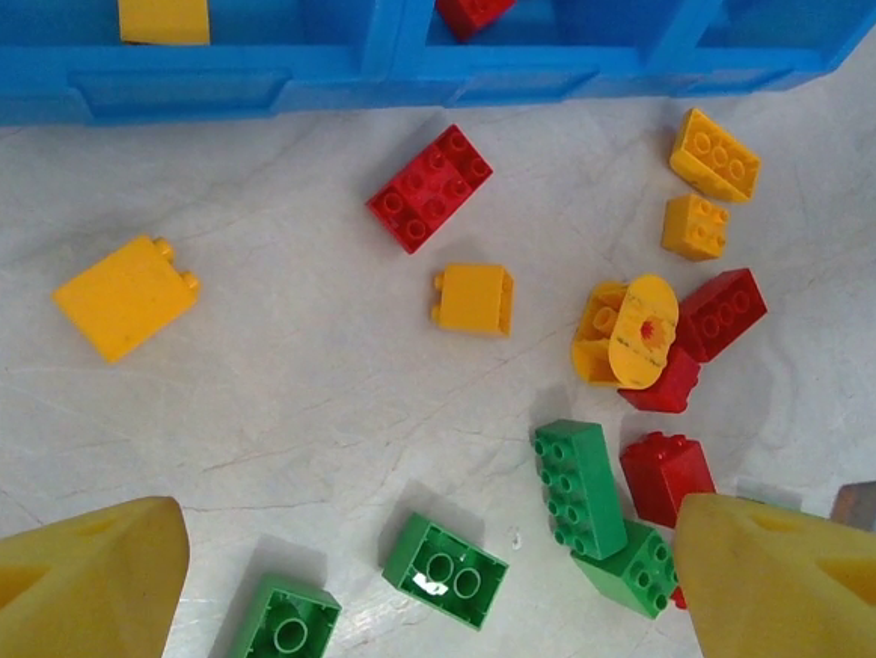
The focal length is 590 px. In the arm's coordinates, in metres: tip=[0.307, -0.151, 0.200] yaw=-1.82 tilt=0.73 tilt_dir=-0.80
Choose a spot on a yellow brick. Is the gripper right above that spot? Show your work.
Yellow brick: at (125, 295)
Spot straight below the gripper: (247, 445)
Gap right in the image ≈ -0.050 m
Gap up in the image ≈ 0.058 m
Image right, in the arm's axes = (cos(yaw), sin(yaw)) = (cos(-1.82), sin(-1.82)) = (-0.247, -0.969)
Image up, in the arm's axes = (-sin(yaw), cos(yaw)) = (0.969, -0.247)
Move = gap right × image right + gap up × image up = -0.050 × (-0.247, -0.969) + 0.058 × (0.969, -0.247) = (0.069, 0.034) m
Target = tip + move = (0.307, -0.151) + (0.069, 0.034) = (0.376, -0.117) m
Distance to move = √(0.069² + 0.034²) = 0.077 m
Lined up (within 0.02 m)? 0.077 ≥ 0.02, so no
